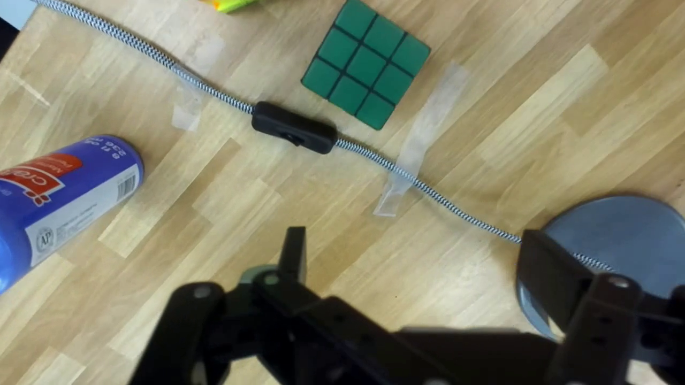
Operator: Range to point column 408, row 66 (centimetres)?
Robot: approx. 22.1 centimetres
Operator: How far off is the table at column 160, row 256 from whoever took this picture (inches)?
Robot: approx. 12.4 inches
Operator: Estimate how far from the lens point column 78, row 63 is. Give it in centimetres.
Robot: approx. 26.6 centimetres
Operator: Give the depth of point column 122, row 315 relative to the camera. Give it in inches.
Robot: approx. 13.1 inches
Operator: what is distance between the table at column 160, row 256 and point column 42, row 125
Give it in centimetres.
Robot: approx. 12.5 centimetres
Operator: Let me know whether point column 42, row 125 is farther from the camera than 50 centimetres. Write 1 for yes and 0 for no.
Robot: 0
